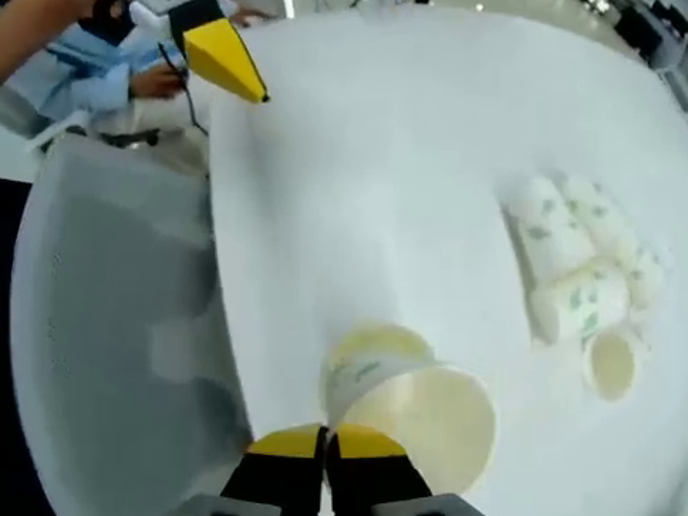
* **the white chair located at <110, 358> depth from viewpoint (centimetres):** 18.0
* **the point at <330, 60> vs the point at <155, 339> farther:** point at <330, 60>
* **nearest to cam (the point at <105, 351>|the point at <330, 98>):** point at <105, 351>
